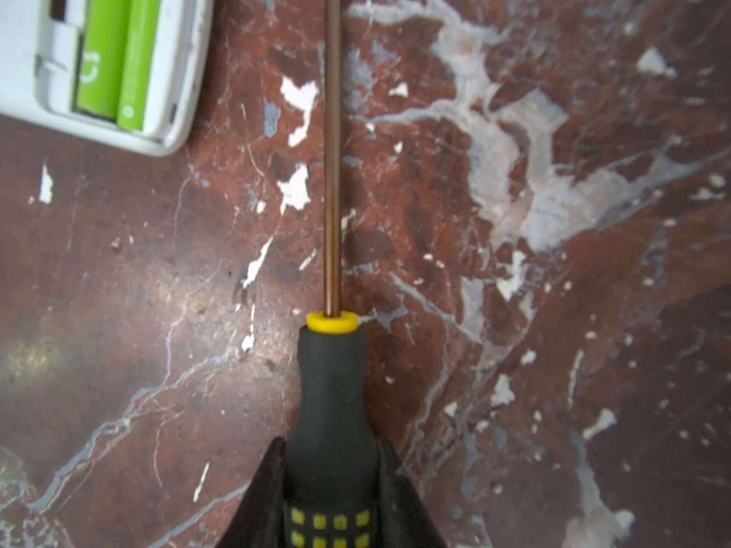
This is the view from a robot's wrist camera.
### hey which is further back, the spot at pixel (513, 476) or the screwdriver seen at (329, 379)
The spot at pixel (513, 476).

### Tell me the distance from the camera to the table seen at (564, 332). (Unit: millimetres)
95 millimeters.

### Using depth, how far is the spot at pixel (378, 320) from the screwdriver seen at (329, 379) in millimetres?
24 millimeters.

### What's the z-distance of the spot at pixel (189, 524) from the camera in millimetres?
103 millimeters.

